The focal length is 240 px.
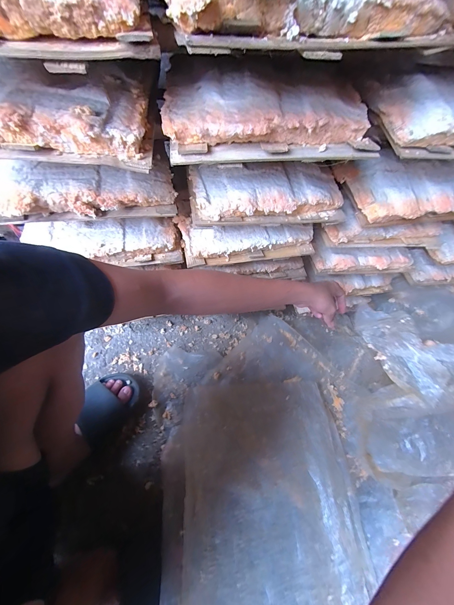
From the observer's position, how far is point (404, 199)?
0.34 meters

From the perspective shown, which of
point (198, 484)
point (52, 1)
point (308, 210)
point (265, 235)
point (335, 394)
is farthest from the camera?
point (335, 394)

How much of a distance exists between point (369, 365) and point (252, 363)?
29.8cm

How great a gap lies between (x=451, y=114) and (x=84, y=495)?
81.5cm

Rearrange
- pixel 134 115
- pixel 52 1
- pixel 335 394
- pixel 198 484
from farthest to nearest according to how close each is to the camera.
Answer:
pixel 335 394
pixel 198 484
pixel 134 115
pixel 52 1

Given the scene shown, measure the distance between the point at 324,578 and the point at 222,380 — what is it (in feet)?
1.28

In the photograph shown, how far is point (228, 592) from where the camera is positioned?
407 mm

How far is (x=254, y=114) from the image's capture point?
0.24 metres

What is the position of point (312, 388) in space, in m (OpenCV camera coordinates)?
(0.202, 0.203, 0.558)

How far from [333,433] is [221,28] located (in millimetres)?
657

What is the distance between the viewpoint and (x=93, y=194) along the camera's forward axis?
288mm

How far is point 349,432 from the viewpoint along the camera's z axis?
532 millimetres

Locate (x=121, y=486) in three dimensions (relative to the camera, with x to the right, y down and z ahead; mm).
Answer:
(-216, 377, 484)

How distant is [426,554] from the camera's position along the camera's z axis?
0.19 metres

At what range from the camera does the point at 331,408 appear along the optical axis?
0.57 meters

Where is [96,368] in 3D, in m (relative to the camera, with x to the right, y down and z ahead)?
(-0.323, 0.164, 0.585)

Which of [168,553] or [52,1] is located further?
[168,553]

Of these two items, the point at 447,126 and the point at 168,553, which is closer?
the point at 447,126

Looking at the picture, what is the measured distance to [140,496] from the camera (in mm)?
471

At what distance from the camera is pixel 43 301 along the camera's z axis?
0.18 m

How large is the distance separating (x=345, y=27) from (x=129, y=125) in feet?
0.63

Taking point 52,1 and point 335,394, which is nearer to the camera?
point 52,1

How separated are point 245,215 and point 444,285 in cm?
59.3
